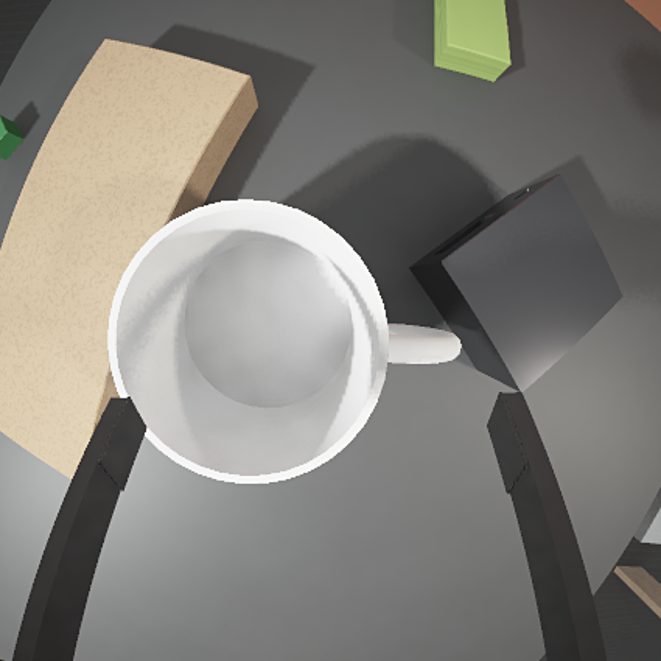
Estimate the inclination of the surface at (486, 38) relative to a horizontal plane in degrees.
0
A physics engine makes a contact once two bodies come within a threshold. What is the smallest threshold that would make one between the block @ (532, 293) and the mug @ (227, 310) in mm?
11
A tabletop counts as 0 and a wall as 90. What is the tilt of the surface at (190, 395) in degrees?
90
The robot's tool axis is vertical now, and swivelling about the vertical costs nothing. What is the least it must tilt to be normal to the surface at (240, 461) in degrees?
90
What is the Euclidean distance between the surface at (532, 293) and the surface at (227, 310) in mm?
144
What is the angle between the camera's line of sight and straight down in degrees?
7
